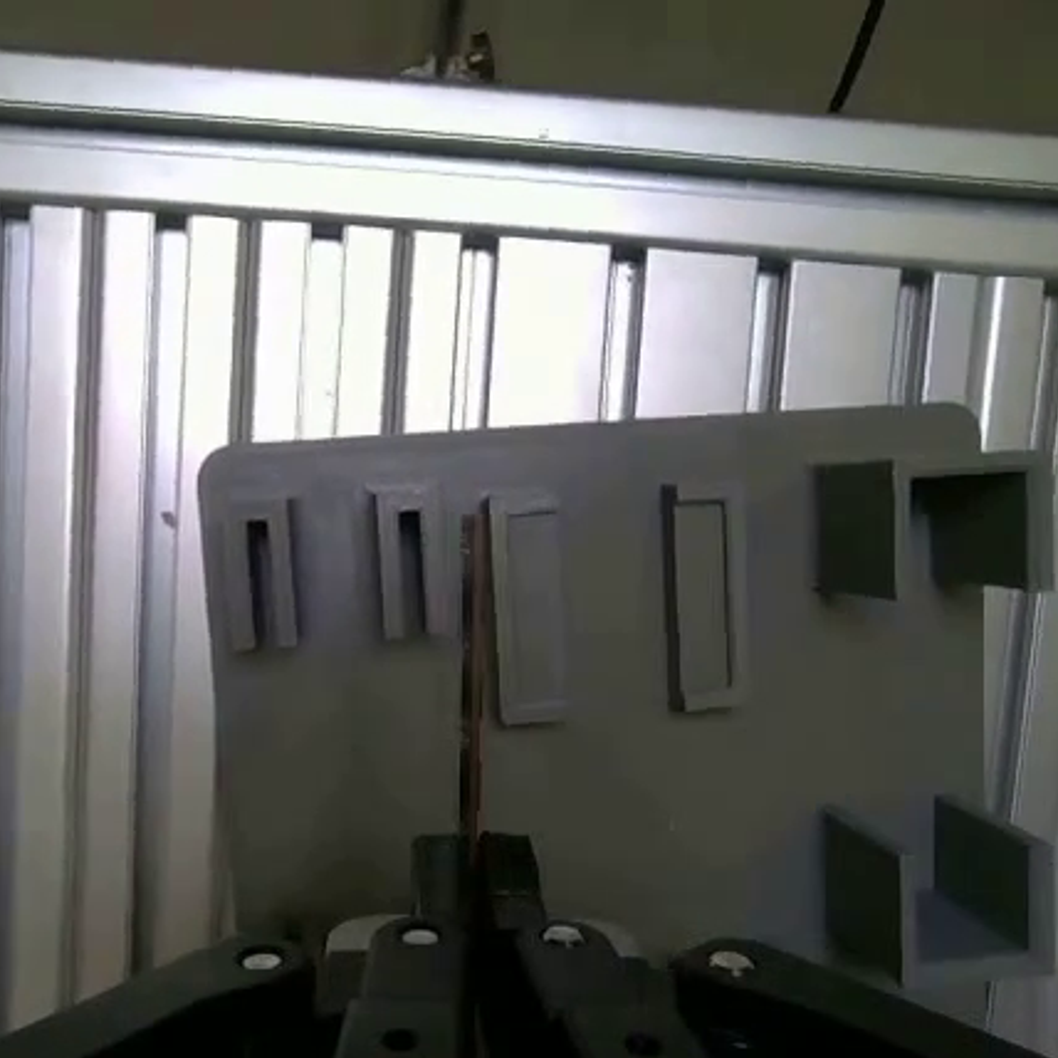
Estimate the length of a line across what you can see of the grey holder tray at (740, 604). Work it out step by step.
Real size ≈ 20.5 cm
Opposite edges: (217, 699), (981, 695)
Apparent size = √((981 − 217)² + (699 − 695)²) = 764 px
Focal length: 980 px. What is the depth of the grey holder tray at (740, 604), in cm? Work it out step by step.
Distance = focal length × real size ÷ apparent size = 980 × 20.5 ÷ 764 = 26.3 cm
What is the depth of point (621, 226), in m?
0.253
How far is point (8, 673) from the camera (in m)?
0.257
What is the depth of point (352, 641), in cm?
25.0
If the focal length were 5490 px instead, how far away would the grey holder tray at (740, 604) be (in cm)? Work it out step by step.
Distance = focal length × real size ÷ apparent size = 5490 × 20.5 ÷ 764 = 147.3 cm
